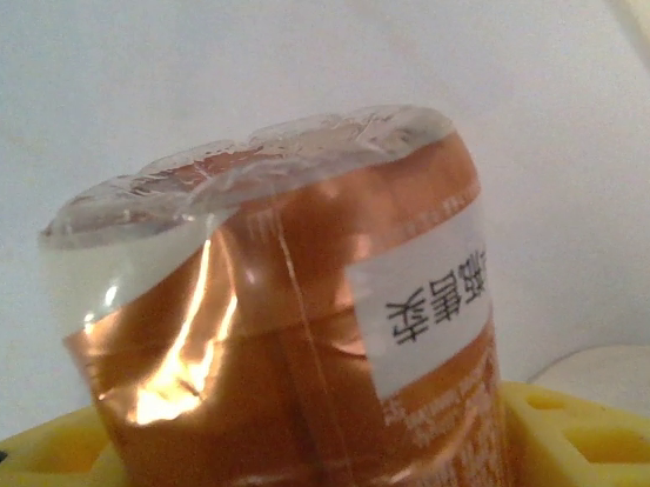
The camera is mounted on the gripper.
The picture puts the copper bottle at (310, 349) at a depth of 5.6 centimetres.
In camera coordinates, the spot at (100, 171) has a depth of 17.9 centimetres.
The distance between the camera and the spot at (623, 115) comes out to 28.2 centimetres.
The copper bottle at (310, 349) and the spot at (541, 279) are 22.2 centimetres apart.
Between the spot at (541, 279) and the spot at (330, 124), the one more in the foreground is the spot at (330, 124).
The depth of the spot at (533, 108) exceeds that of the spot at (595, 486) by 20.2 centimetres.
The picture puts the spot at (638, 213) at a depth of 27.6 centimetres.
